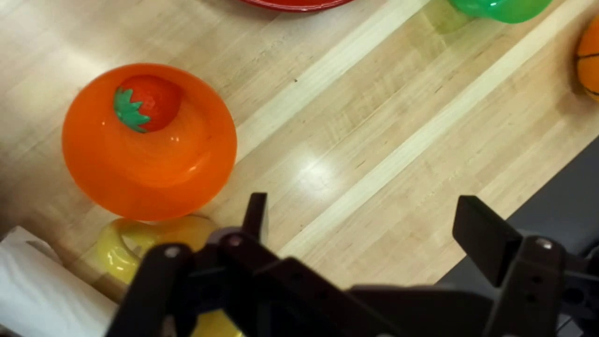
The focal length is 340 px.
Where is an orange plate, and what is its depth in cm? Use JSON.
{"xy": [152, 173], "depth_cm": 29.4}
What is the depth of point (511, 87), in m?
0.396
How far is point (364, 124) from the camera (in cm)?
35.0
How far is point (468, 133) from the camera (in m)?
0.394
